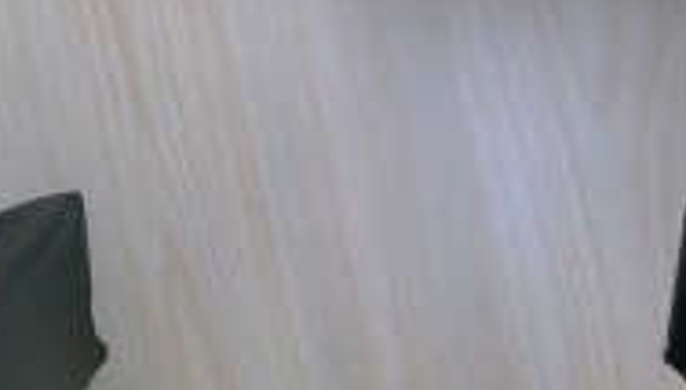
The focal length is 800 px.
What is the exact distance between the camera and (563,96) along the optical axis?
29.8cm

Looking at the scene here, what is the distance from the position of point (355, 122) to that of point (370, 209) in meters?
0.034

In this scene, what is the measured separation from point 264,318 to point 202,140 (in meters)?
0.074

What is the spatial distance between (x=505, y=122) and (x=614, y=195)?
0.052 metres

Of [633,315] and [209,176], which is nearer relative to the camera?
[209,176]

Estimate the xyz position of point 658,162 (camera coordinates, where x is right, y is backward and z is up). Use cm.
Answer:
(12.0, -30.5, 1.3)

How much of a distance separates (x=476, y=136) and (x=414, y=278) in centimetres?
5.9

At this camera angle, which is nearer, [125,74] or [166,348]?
[125,74]

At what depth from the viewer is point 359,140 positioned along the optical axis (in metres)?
0.297

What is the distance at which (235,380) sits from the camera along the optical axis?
0.313 m

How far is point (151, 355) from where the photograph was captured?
1.016 ft

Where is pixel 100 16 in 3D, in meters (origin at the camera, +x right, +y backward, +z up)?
(-0.088, -0.282, 0.065)

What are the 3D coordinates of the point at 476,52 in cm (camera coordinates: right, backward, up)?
(4.9, -29.3, 5.2)

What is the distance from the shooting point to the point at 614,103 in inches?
11.80

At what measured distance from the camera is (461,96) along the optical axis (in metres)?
0.296

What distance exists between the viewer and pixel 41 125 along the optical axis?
28.9 cm

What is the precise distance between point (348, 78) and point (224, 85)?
4.6cm

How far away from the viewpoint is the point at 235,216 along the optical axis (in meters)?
0.300

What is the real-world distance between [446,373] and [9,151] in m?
0.189

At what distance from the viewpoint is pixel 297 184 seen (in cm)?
29.9
